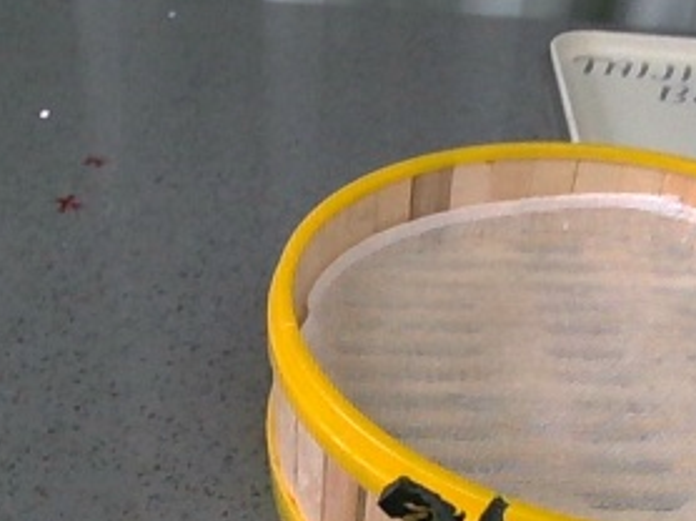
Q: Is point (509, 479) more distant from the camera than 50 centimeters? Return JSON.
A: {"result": false}
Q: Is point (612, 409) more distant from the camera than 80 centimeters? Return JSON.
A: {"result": false}
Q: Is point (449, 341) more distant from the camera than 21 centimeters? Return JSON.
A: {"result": true}
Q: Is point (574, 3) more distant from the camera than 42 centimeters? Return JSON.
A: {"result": true}
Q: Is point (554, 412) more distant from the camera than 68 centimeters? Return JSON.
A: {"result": false}
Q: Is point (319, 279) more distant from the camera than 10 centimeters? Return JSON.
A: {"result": true}
